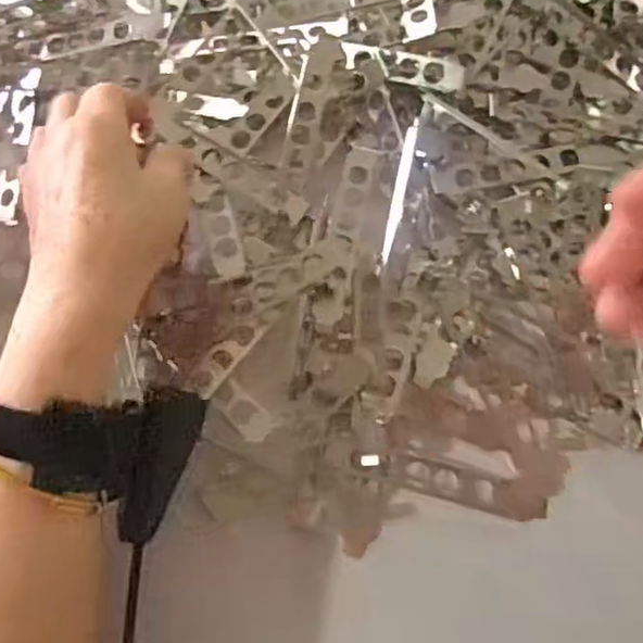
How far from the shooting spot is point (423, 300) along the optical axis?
0.416 metres

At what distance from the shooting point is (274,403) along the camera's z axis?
1.298 feet

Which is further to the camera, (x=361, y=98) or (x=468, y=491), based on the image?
(x=361, y=98)

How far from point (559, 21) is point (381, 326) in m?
0.235

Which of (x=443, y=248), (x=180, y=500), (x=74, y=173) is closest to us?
(x=74, y=173)

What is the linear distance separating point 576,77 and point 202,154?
9.68 inches

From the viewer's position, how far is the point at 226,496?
1.251 ft

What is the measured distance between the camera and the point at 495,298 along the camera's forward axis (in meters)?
0.415

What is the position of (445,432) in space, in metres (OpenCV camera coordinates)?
(0.068, 0.060, 0.407)

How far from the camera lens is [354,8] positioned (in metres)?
0.450

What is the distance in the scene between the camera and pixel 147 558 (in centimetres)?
36.0

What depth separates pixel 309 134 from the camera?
0.435 m

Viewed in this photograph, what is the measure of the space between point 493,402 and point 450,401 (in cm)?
2.4

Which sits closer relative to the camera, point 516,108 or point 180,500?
point 180,500

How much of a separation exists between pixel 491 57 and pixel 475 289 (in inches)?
5.90

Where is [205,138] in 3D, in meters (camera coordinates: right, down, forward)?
(-0.071, -0.113, 0.417)

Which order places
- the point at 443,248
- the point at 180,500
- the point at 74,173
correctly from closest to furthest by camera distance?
the point at 74,173
the point at 180,500
the point at 443,248

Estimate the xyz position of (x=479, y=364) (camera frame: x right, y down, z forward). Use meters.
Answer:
(0.088, 0.022, 0.410)

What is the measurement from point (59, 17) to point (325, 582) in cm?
38.8

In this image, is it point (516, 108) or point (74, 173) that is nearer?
point (74, 173)

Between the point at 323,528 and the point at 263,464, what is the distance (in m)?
0.045

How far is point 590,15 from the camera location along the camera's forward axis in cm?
44.5

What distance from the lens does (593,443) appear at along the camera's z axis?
0.405m
